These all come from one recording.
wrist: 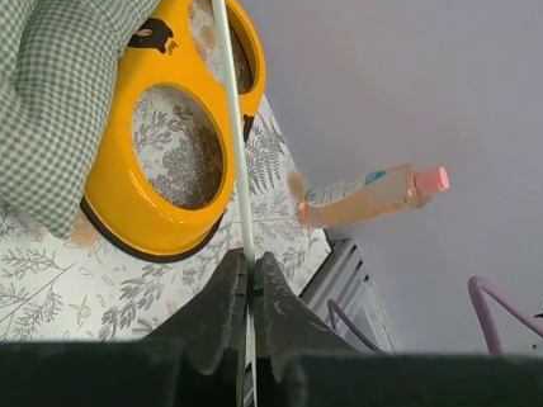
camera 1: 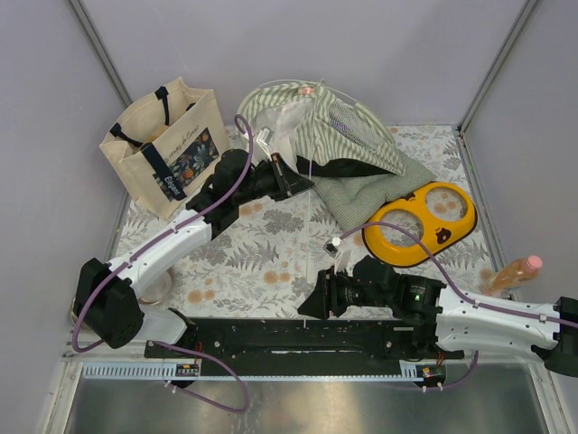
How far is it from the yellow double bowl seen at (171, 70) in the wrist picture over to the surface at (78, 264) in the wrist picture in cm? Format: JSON {"estimate_cm": 21.2}
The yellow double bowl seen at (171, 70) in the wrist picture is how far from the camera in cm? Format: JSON {"estimate_cm": 49.2}
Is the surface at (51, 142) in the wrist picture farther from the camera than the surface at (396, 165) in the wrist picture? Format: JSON {"estimate": false}
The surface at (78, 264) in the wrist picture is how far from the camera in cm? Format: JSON {"estimate_cm": 41.1}
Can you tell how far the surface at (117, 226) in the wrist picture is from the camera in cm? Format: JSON {"estimate_cm": 44.2}
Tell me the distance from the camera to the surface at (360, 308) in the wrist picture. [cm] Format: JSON {"estimate_cm": 80.8}
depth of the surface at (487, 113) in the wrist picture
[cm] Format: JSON {"estimate_cm": 65.2}
